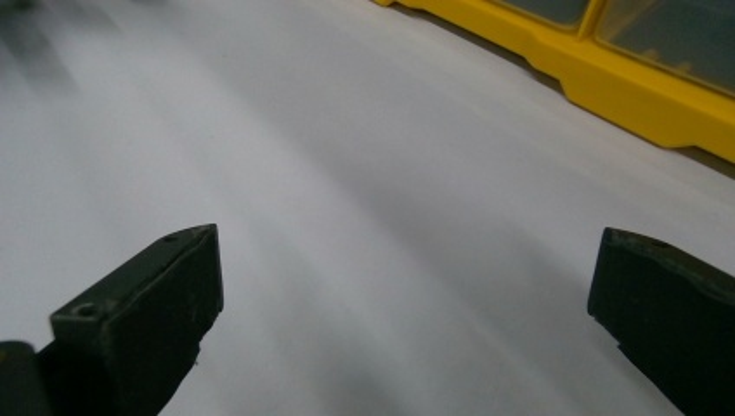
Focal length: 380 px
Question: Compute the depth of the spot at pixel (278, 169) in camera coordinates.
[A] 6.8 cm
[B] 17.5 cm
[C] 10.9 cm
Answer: [B]

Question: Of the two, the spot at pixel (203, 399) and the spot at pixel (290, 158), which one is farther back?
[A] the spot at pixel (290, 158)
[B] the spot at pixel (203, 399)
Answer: [A]

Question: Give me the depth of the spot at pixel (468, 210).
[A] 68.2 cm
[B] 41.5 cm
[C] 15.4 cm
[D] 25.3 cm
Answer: [C]

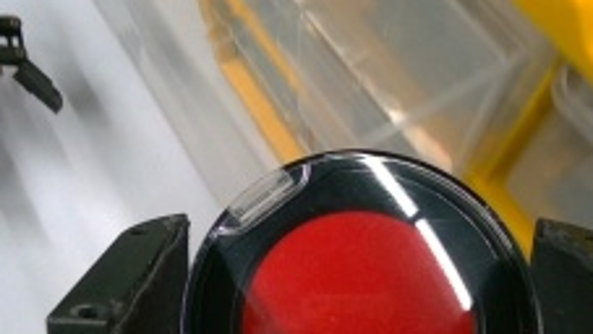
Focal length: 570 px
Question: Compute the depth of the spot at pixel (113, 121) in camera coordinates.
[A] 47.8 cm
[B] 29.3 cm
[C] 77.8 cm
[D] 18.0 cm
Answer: [A]

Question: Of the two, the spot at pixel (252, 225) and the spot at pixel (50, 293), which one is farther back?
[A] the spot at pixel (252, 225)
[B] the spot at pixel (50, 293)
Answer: [B]

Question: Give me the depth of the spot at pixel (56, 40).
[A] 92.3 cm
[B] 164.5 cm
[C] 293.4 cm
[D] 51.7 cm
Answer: [D]

